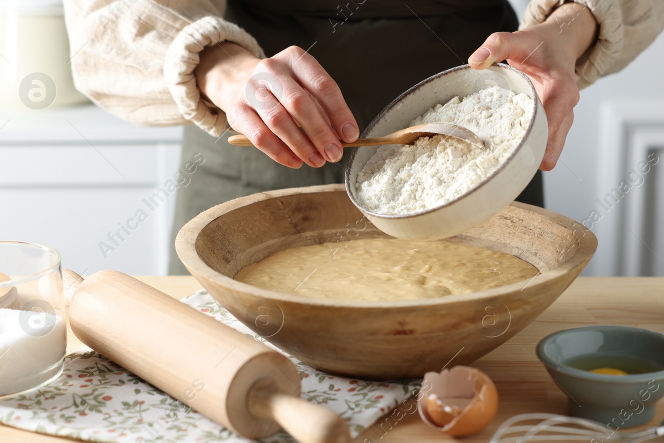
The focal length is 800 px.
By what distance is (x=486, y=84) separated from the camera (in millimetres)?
949

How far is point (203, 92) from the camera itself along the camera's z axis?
1.11 metres

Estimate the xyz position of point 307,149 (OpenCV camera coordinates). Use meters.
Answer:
(-0.03, -0.08, 0.93)

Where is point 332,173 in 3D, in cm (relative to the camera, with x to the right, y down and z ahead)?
(0, -8, 140)

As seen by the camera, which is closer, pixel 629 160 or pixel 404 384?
pixel 404 384

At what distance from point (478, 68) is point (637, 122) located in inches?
55.3

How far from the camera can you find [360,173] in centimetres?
98

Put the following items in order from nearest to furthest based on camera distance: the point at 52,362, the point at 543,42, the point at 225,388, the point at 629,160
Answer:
the point at 225,388 < the point at 52,362 < the point at 543,42 < the point at 629,160

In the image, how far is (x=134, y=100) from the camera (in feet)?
4.15

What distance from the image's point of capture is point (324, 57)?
1325 millimetres

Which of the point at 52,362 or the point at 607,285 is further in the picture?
the point at 607,285

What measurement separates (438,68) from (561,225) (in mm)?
497

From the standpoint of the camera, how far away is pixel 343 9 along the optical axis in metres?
1.31

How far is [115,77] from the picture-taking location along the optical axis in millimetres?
1253

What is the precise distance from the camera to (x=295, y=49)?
37.6 inches

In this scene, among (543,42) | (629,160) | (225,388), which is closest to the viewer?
(225,388)

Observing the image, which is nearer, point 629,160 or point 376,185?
point 376,185

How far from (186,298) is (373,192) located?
12.9 inches

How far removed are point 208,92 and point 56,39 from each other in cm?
119

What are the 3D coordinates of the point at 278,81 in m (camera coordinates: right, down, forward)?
(-0.06, -0.16, 0.92)

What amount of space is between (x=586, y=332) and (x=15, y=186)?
1688 mm

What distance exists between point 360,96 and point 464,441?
2.44 ft

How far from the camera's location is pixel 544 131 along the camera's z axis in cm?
86
